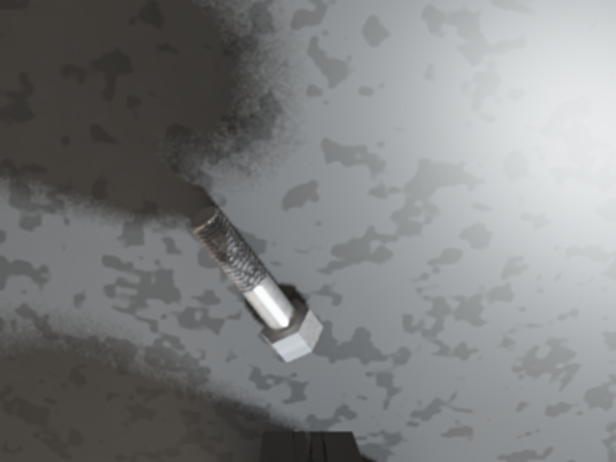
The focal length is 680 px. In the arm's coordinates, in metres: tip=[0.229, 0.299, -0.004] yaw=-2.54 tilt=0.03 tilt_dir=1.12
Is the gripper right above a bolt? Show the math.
Bolt: at (243, 268)
Where the gripper would land: (298, 282)
Error right in the picture ~ -0.014 m
Error up in the picture ~ 0.011 m
Picture right, in the arm's axes = (cos(yaw), sin(yaw)) = (cos(-2.54), sin(-2.54)) = (-0.824, -0.566)
Picture up, in the arm's axes = (-sin(yaw), cos(yaw)) = (0.566, -0.824)
Move = error right * picture right + error up * picture up = -0.014 * (-0.824, -0.566) + 0.011 * (0.566, -0.824) = (0.018, -0.001) m
Target = tip + move = (0.229, 0.299) + (0.018, -0.001) = (0.247, 0.298) m
Length of the move = sqrt(0.018**2 + (-0.001)**2) = 0.018 m
Lined up (within 0.02 m)? 0.018 < 0.02, so yes
